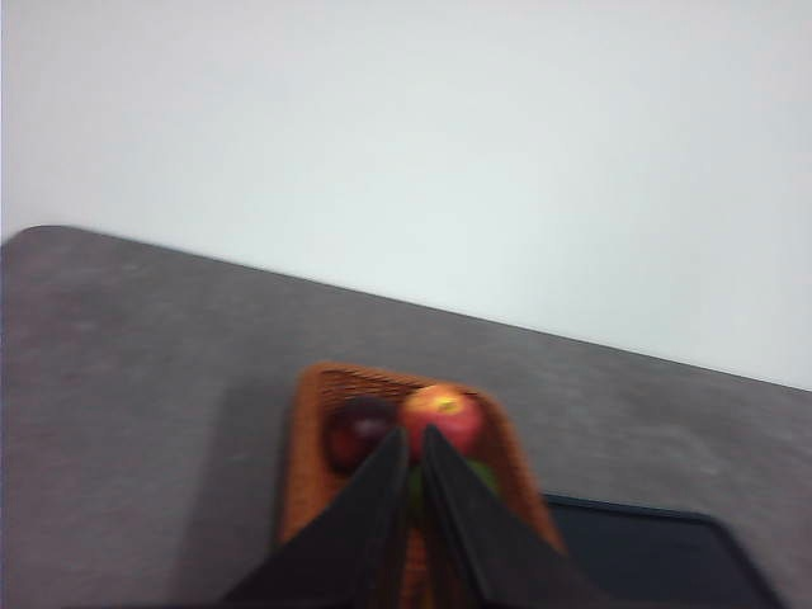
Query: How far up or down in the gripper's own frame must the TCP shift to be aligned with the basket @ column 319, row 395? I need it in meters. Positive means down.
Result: 0.173
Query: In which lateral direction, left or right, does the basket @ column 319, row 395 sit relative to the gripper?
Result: left
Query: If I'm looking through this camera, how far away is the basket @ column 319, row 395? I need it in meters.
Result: 0.492
